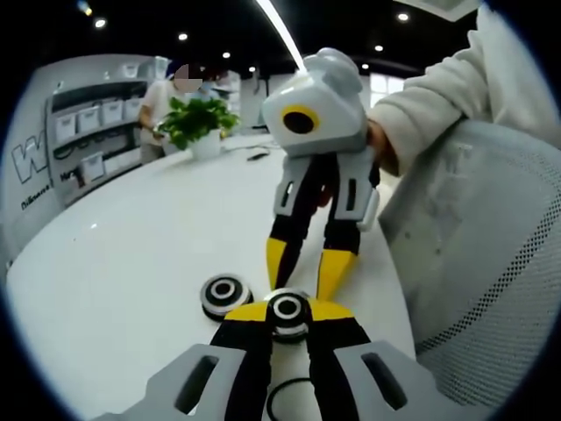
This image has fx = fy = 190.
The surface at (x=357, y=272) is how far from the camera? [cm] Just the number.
17.3
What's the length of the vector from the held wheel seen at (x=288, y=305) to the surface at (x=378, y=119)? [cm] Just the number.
21.3
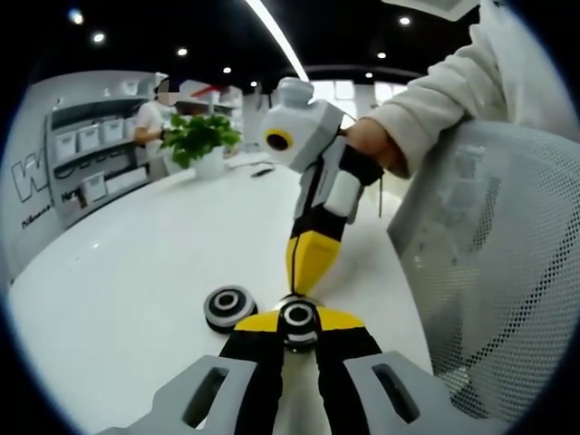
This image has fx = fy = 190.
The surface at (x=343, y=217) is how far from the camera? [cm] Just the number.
14.5
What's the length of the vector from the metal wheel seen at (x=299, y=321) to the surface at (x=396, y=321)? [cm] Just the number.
8.0
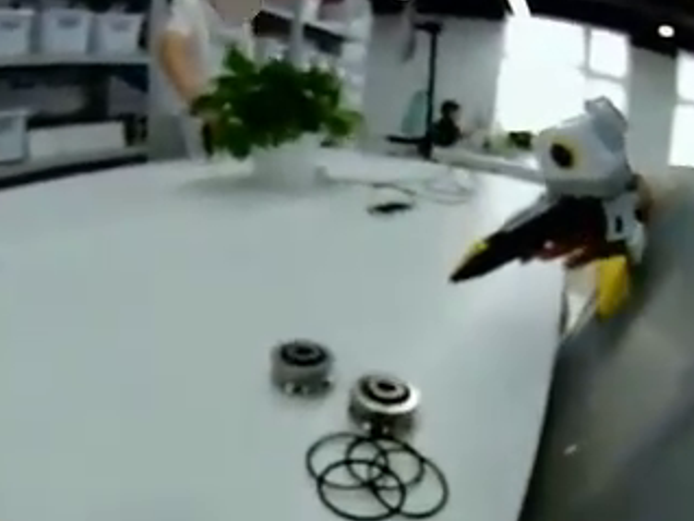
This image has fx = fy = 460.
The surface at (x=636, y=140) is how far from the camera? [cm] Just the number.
417.1
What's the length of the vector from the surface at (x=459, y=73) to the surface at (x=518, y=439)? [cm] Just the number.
520.5
